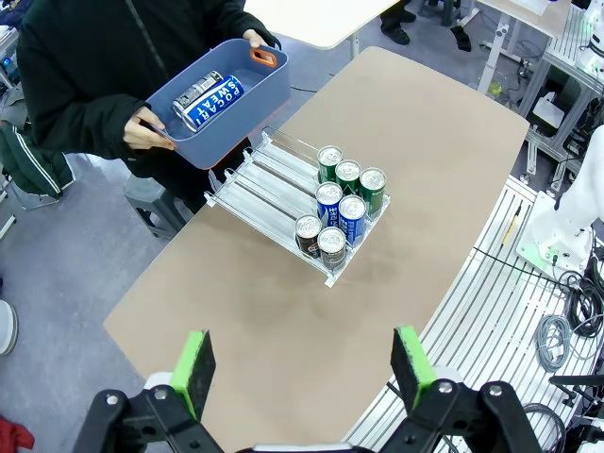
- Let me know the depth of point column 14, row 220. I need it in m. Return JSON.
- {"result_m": 2.048}
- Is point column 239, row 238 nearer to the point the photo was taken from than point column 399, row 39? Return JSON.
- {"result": true}
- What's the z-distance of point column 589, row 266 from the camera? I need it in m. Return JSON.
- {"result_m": 0.735}
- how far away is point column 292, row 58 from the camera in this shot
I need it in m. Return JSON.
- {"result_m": 2.391}
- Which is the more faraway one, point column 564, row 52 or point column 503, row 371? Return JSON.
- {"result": "point column 564, row 52"}
